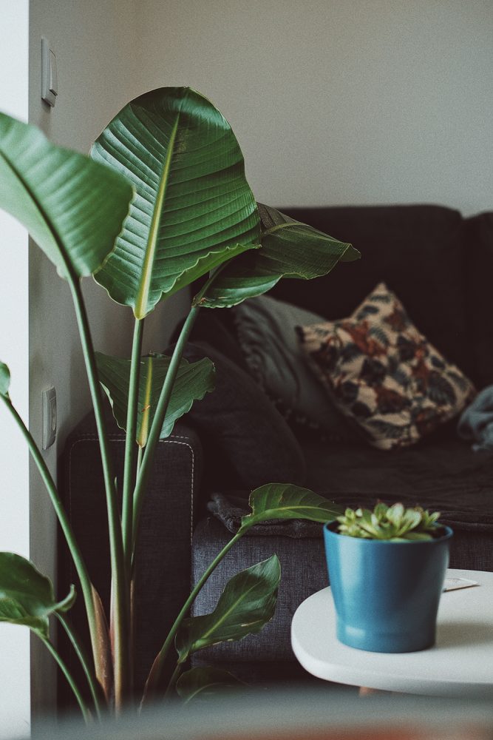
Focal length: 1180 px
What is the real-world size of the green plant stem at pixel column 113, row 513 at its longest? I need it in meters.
Maybe 0.562 m.
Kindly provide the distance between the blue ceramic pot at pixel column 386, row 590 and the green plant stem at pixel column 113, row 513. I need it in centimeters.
Somewhere around 39.5 cm.
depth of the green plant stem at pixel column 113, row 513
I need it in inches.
Close to 59.9 in.
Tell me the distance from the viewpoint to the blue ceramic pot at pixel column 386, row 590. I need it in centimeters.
About 130.6 cm from the camera.
